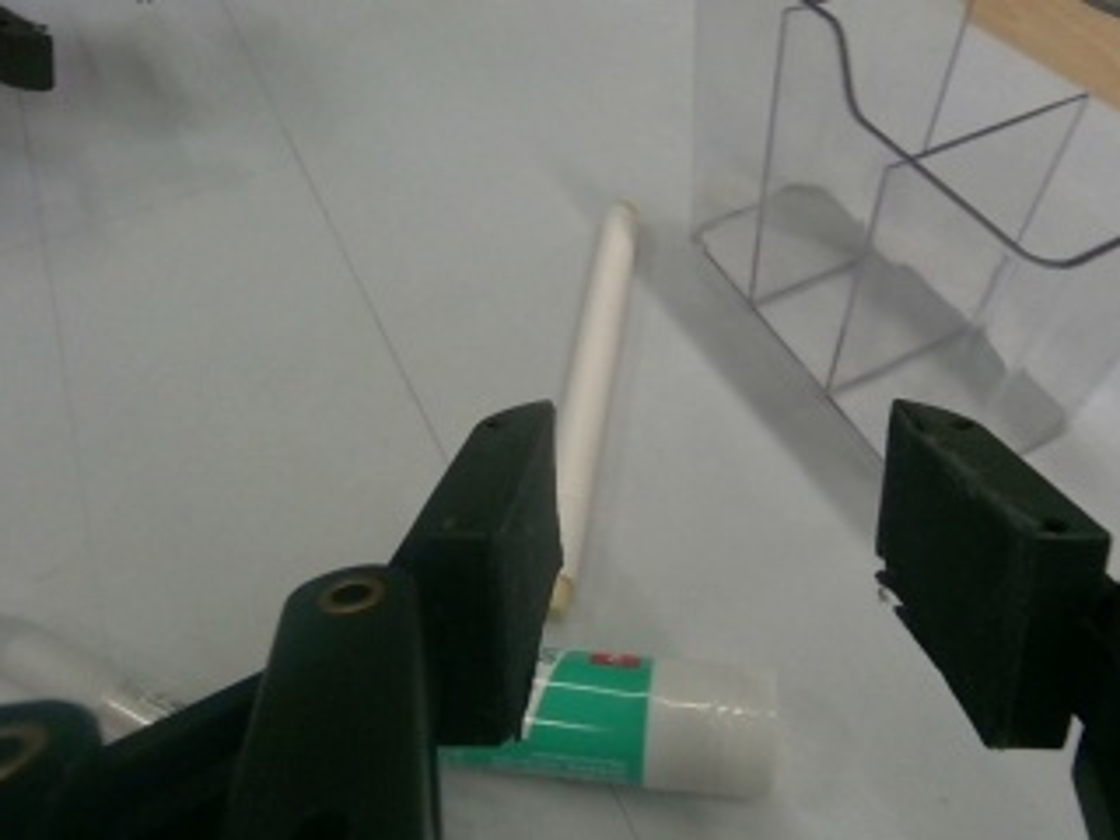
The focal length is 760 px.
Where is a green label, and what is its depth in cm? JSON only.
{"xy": [589, 698], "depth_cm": 14.9}
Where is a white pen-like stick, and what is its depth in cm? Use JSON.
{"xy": [607, 306], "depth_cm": 23.5}
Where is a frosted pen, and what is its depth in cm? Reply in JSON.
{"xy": [29, 656], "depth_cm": 18.0}
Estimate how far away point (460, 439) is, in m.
0.217
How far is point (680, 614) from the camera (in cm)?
18.4
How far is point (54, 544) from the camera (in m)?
0.199
